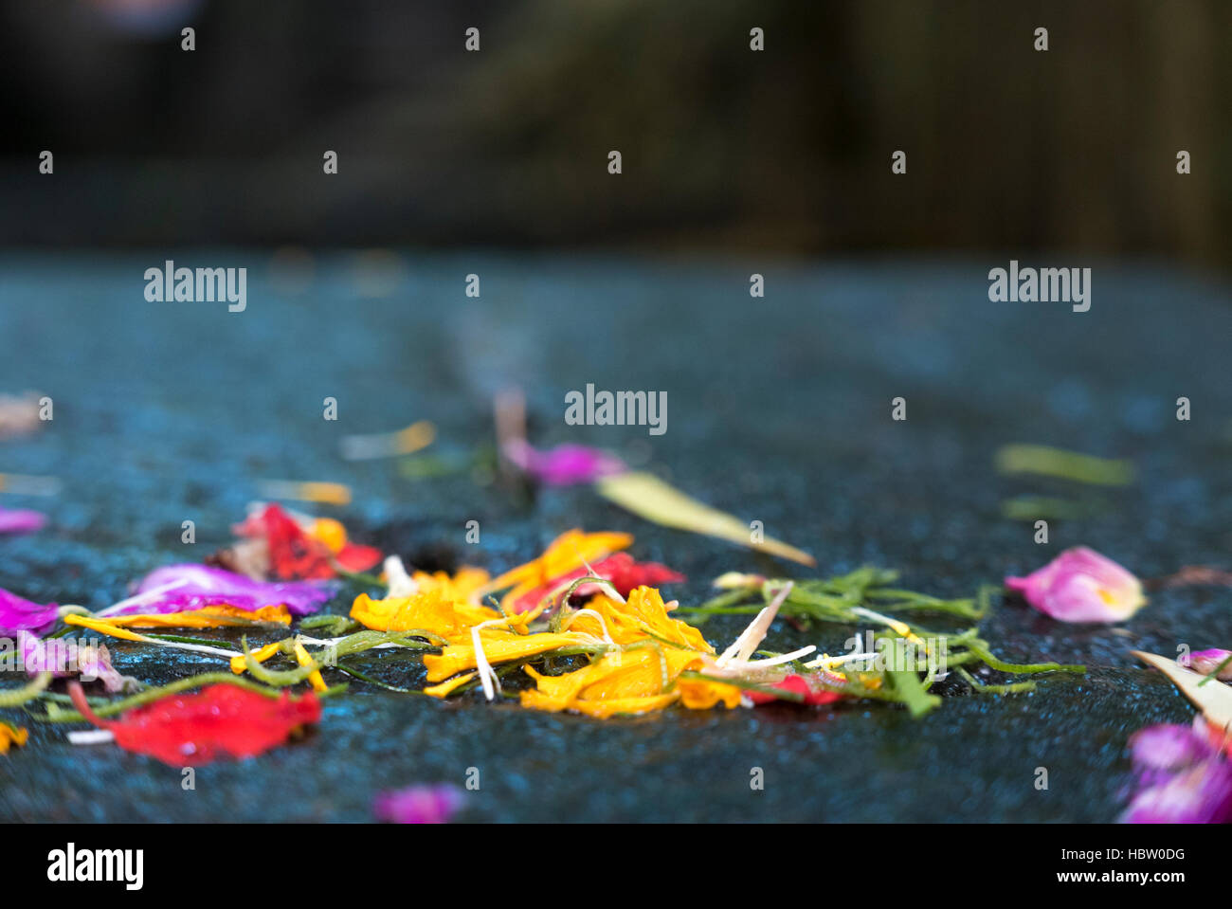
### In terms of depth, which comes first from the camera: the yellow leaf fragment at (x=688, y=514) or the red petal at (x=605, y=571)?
red petal

